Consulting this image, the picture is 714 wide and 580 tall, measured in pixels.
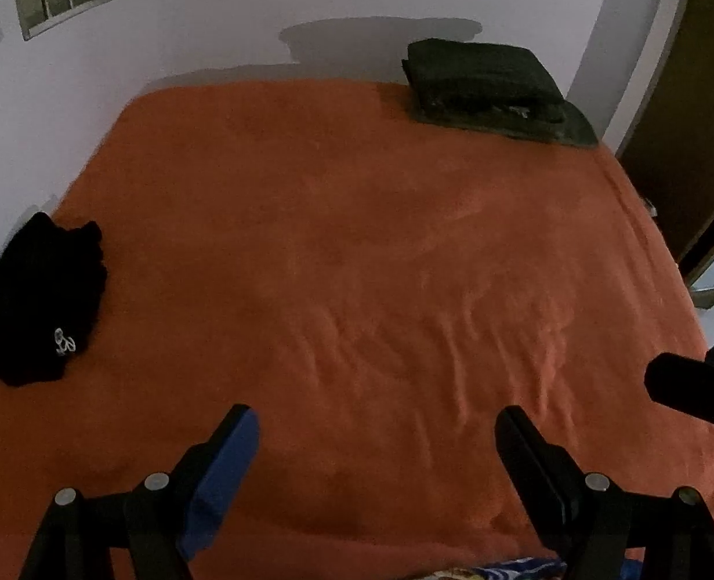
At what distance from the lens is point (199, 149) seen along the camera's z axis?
0.674 metres

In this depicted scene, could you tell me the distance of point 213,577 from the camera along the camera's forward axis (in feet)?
0.860

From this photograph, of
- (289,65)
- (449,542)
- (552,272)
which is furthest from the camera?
(289,65)

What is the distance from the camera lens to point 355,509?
0.321 m

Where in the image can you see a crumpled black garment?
(47, 301)

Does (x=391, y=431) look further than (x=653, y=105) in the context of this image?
No

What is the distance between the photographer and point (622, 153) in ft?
3.549

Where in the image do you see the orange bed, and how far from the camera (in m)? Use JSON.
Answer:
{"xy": [351, 266], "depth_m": 0.502}

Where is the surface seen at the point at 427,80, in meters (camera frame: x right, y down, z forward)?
(0.145, -0.458, 0.671)

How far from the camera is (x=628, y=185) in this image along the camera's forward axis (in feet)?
2.228

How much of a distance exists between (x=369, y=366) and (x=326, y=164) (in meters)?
0.400

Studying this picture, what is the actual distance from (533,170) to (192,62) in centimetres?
106.7

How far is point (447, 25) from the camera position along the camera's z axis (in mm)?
843

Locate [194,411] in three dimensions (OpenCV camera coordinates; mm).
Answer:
(-195, 141, 374)

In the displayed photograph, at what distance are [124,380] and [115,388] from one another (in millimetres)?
19

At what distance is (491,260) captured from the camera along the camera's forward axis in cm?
51.8

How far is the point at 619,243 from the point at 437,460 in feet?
1.816

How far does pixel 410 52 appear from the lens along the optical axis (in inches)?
28.72

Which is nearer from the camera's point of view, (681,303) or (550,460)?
(550,460)
